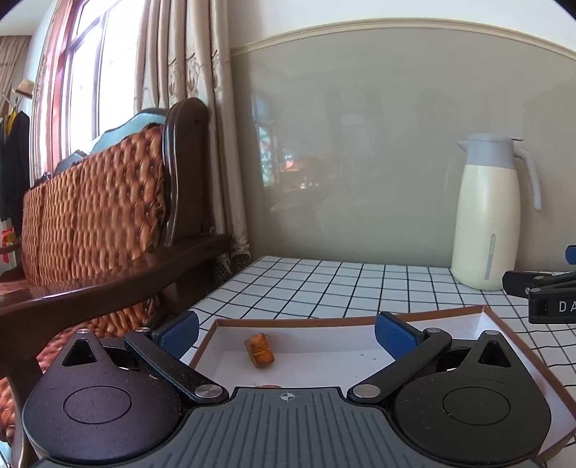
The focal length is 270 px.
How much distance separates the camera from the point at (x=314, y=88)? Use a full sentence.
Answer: The point at (x=314, y=88) sits 0.533 m from the camera.
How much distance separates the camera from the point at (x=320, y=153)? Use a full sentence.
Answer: The point at (x=320, y=153) sits 0.575 m from the camera.
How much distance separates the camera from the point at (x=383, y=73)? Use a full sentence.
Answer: The point at (x=383, y=73) sits 0.466 m from the camera.
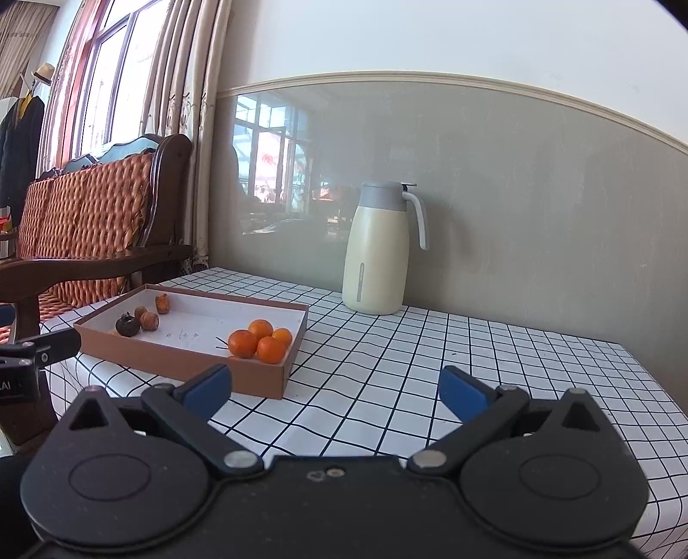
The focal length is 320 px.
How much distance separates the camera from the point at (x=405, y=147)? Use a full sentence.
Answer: The point at (x=405, y=147) sits 0.687 m from the camera.
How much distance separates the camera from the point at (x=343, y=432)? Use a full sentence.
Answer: The point at (x=343, y=432) sits 0.311 m from the camera.
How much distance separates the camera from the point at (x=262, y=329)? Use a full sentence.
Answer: The point at (x=262, y=329) sits 0.468 m from the camera.
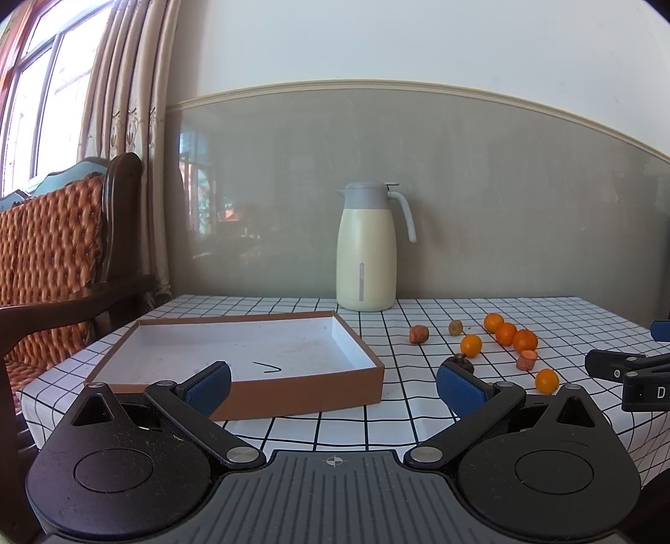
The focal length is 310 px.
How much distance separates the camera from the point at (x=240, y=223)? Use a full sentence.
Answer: The point at (x=240, y=223) sits 0.781 m from the camera.
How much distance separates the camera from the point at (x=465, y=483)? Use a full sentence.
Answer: The point at (x=465, y=483) sits 0.049 m from the camera.
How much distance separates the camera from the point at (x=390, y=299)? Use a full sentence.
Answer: The point at (x=390, y=299) sits 0.671 m from the camera.
